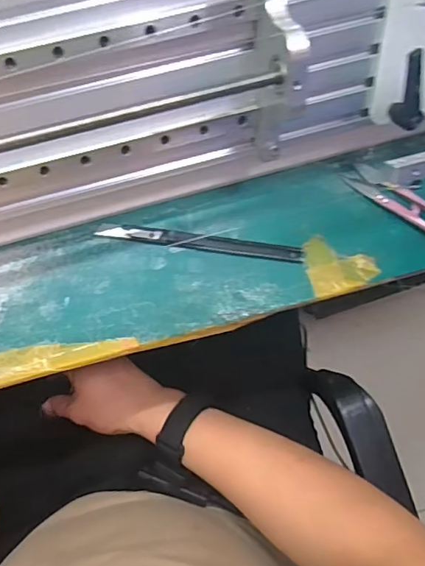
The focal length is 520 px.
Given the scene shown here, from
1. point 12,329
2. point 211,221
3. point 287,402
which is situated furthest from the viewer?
point 287,402

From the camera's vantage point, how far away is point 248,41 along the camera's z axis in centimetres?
31.5

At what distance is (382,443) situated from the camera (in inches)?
19.02

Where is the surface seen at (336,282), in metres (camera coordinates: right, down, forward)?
(0.090, 0.000, 0.392)

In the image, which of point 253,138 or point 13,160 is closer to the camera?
point 13,160

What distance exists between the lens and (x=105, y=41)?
10.84 inches

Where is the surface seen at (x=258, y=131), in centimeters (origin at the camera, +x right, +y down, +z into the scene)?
(2.8, -9.6, 34.3)

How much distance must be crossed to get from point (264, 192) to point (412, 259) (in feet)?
0.402

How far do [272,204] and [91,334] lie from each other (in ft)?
0.542

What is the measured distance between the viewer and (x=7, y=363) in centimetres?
34.3

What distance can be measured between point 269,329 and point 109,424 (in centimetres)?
20.3

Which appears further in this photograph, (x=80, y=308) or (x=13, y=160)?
(x=80, y=308)

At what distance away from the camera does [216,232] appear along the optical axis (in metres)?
0.385

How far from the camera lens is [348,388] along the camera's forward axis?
498mm

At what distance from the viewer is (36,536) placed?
0.399 meters

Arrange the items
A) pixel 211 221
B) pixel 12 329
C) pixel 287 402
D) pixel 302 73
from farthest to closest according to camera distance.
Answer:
pixel 287 402
pixel 211 221
pixel 12 329
pixel 302 73

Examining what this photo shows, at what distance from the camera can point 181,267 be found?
1.226 ft

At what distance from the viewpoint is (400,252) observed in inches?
16.08

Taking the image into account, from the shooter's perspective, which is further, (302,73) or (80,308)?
(80,308)

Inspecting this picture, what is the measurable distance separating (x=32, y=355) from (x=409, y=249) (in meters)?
0.290

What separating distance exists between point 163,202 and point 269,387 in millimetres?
261

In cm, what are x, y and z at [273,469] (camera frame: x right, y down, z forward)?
(4.7, 14.7, 40.1)

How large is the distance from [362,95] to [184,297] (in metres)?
0.179
